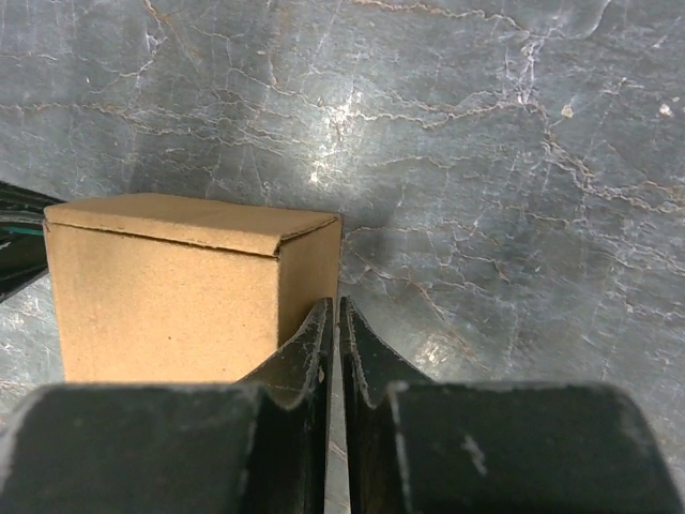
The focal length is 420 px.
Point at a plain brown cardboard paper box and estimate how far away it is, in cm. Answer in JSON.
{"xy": [177, 289], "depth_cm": 12.9}
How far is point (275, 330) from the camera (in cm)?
12.3
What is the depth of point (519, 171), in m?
0.137
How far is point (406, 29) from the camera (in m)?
0.137
